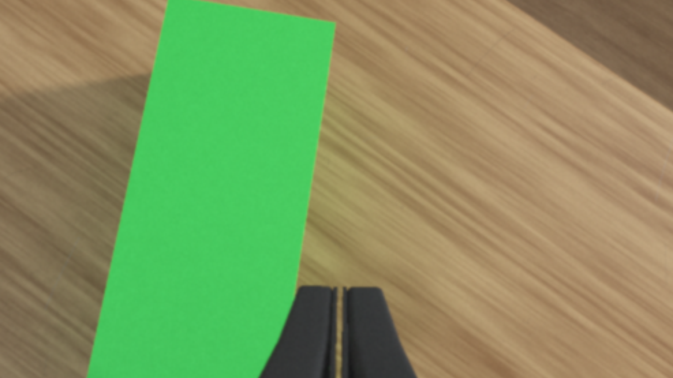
- What depth does the camera see the block at (209,217) at? I need it in cm. Leave out the unit.
= 15.7
- Which is closer: point (631,352), point (187,41)?
= point (187,41)
- Which is at less depth: point (432,109) or point (215,270)?
= point (215,270)
- Find the depth of point (230,266). I need it in cm. Leave out the unit.
= 15.6
- Give me the depth of point (14,225). I need it in cm. Leave out the unit.
= 21.0
